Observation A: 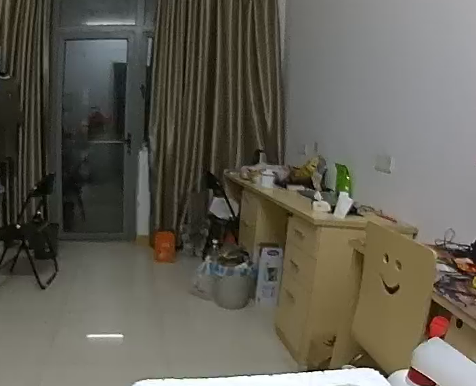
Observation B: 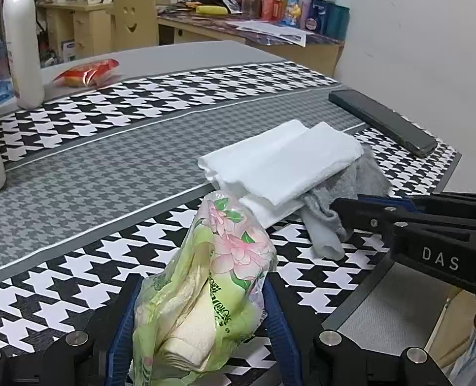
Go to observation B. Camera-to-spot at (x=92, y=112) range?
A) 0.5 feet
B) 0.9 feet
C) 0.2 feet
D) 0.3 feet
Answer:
B)
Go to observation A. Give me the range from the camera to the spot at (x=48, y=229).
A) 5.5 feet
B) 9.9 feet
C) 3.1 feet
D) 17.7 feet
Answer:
B)
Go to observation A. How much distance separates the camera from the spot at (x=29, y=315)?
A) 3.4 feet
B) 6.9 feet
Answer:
B)
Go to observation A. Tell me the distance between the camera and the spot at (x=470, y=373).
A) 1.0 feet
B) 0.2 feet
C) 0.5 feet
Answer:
C)
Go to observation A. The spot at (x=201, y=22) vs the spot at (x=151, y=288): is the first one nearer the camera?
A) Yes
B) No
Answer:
B)
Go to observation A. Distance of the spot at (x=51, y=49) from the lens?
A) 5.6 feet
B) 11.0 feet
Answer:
B)
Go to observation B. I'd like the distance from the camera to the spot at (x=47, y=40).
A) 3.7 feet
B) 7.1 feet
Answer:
B)
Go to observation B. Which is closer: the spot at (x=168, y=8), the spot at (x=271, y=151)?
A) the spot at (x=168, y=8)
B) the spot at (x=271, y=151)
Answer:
B)
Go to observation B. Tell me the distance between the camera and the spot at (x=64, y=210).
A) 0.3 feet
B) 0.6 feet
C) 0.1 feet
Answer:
B)
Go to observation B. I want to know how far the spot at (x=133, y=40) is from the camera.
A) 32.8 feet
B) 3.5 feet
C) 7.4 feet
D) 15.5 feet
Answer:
B)
